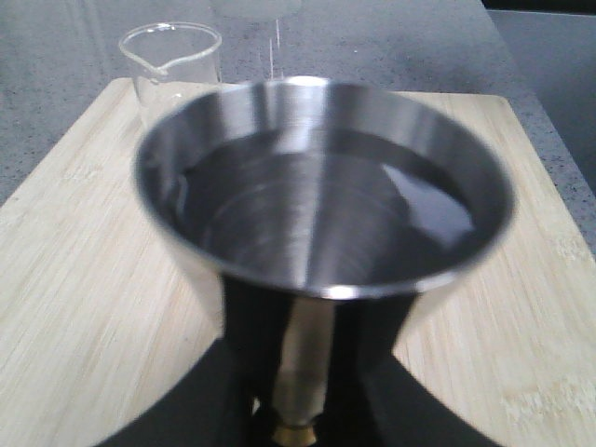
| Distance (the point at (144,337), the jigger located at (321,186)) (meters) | 0.105 |
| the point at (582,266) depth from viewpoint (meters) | 0.200 |
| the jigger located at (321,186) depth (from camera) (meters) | 0.104 |
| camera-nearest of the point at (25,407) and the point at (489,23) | point at (25,407) |
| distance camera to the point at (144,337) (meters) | 0.171 |
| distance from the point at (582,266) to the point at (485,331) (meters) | 0.061 |
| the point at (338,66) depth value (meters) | 0.396 |
